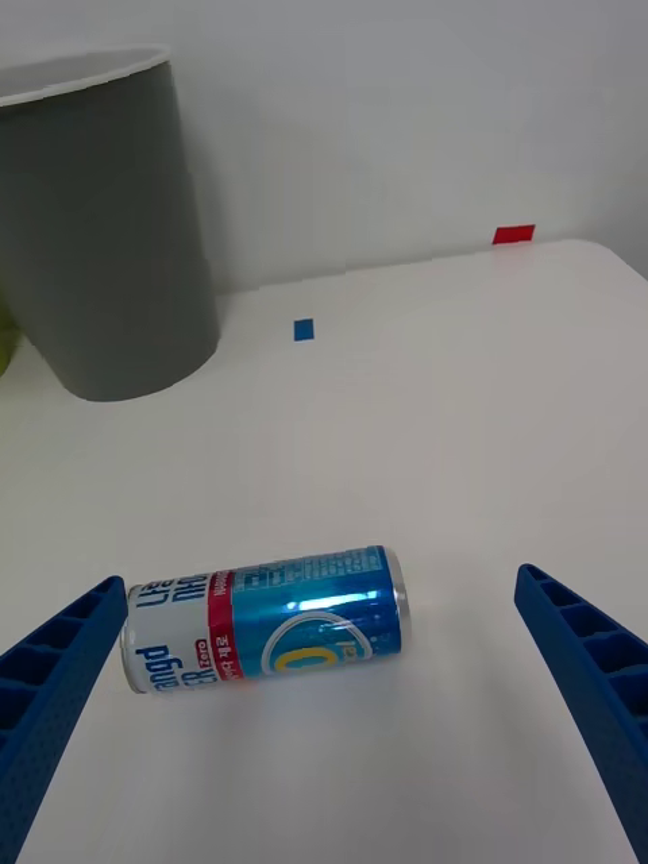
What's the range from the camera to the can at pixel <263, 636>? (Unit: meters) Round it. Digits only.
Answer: 0.24
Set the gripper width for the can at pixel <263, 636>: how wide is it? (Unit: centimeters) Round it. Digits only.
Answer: 5
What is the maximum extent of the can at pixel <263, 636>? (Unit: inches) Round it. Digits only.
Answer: 5
